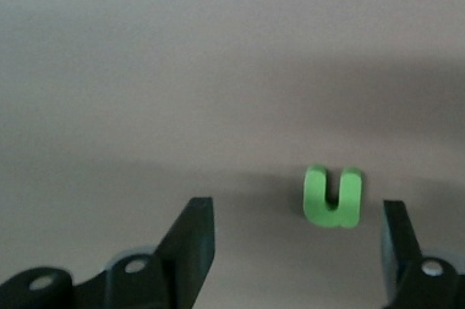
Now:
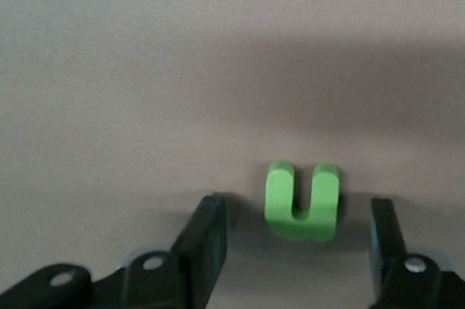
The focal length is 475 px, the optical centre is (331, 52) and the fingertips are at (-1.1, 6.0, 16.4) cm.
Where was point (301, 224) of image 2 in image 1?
[332, 213]
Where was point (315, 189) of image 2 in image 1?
[342, 185]
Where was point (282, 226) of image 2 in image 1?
[315, 214]
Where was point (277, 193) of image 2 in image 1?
[312, 187]
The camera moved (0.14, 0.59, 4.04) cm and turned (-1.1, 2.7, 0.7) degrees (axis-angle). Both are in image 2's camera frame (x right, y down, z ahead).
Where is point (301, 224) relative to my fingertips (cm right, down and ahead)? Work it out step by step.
In image 1: (332, 213)
Lens distortion: small
With the camera's turn undone = (332, 213) rotated by (1.1, -2.7, -0.7) degrees = (312, 203)
Shift in y = 203 - 224 = -21 px
Pixels from centre = 203 - 52 = 151 px
Depth = (focal length × move down - pixels from centre × move ahead) / shift = (475 × 0.59 - 151 × 4.04) / (-21) = (280.25 - 610.04) / (-21) = -329.79 / (-21) = 15.7 cm
Right of the camera = (x - centre x) × depth / focal length = (301 - 331) × 15.7 / 475 = -1.0 cm
Down from the camera = (y - centre y) × depth / focal length = (224 - 52) × 15.7 / 475 = 5.7 cm
From the fingertips = (right, down, depth) - fingertips = (-1.0, 5.7, 15.7) - (-1.1, 6.0, 16.4) = (0.1, -0.3, -0.7) cm
Between the fingers? yes
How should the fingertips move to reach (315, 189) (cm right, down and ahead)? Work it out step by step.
In image 1: (342, 185)
Lens distortion: small
With the camera's turn undone = (342, 185) rotated by (1.1, -2.7, -0.7) degrees = (321, 175)
Shift in y = 175 - 189 = -14 px
Pixels from centre = 175 - 52 = 123 px
Depth = (focal length × move down - pixels from centre × move ahead) / shift = (475 × 0.59 - 123 × 4.04) / (-14) = (280.25 - 496.92) / (-14) = -216.67 / (-14) = 15.5 cm
Right of the camera = (x - centre x) × depth / focal length = (315 - 331) × 15.5 / 475 = -0.5 cm
Down from the camera = (y - centre y) × depth / focal length = (189 - 52) × 15.5 / 475 = 4.5 cm
From the fingertips = (right, down, depth) - fingertips = (-0.5, 4.5, 15.5) - (-1.1, 6.0, 16.4) = (0.6, -1.5, -0.9) cm
Between the fingers? maybe
